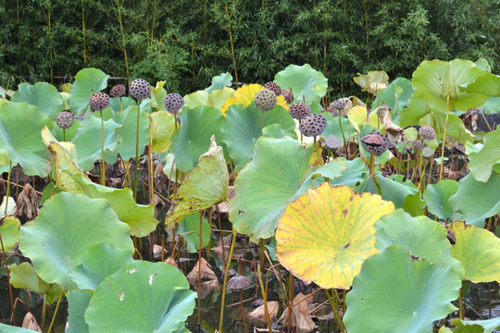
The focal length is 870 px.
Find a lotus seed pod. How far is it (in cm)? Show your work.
Pixel: (313, 125)
Opposite edges: (299, 129), (326, 119)
Size in pixels = √((326 - 299)² + (129 - 119)²) = 29 px
True size ≈ 10.1 cm
Depth = focal length × true size / size in pixels = 870 × 10.1 / 29 = 303.0 cm
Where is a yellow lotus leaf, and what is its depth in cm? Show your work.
Pixel: (329, 234)
Opposite edges: (286, 267), (379, 195)
Size in pixels = √((379 - 286)² + (267 - 195)²) = 118 px
True size ≈ 36.0 cm
Depth = focal length × true size / size in pixels = 870 × 36.0 / 118 = 265.4 cm
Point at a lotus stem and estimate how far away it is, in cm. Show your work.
Pixel: (444, 138)
Opposite edges: (440, 180), (449, 95)
Size in pixels = √((449 - 440)² + (180 - 95)²) = 85 px
True size ≈ 37.3 cm
Depth = focal length × true size / size in pixels = 870 × 37.3 / 85 = 381.8 cm
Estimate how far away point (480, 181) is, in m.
3.343
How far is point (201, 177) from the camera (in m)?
2.997
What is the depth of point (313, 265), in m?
2.617
